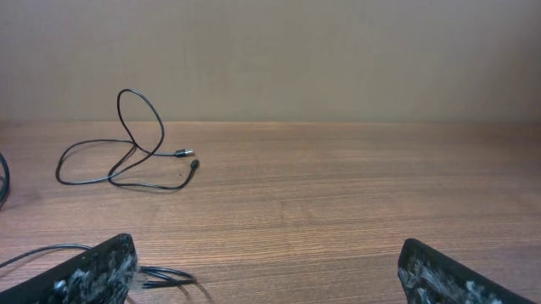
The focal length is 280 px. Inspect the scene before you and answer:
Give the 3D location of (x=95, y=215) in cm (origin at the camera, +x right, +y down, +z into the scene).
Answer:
(-22.0, 7.9, 34.4)

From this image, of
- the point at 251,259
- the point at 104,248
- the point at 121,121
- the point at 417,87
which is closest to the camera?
the point at 104,248

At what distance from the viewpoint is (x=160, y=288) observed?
0.870 ft

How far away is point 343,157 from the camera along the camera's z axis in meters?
0.508

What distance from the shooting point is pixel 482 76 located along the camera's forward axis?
653mm

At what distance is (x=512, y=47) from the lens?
62.6 cm

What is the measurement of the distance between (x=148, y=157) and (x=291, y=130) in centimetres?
28.9

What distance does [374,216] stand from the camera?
373 mm

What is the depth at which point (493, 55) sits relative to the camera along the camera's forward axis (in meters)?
0.630

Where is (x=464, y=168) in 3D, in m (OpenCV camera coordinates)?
(0.354, 0.030, 0.497)

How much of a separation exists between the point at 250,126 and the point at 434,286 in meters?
0.544

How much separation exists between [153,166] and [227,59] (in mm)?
261

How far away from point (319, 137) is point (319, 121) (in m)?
0.099

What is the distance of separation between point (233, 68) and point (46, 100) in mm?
387

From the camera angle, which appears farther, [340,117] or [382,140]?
[340,117]

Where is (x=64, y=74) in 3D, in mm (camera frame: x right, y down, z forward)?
(-404, -152, 536)

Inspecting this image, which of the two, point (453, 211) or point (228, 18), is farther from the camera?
point (228, 18)

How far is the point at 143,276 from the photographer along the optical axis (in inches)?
10.83

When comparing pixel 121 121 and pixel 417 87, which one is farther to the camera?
pixel 417 87

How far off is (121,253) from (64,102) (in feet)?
2.039

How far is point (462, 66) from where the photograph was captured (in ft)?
2.081

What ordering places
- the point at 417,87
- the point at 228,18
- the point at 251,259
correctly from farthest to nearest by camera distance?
the point at 417,87 > the point at 228,18 > the point at 251,259

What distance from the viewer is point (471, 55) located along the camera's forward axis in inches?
24.56
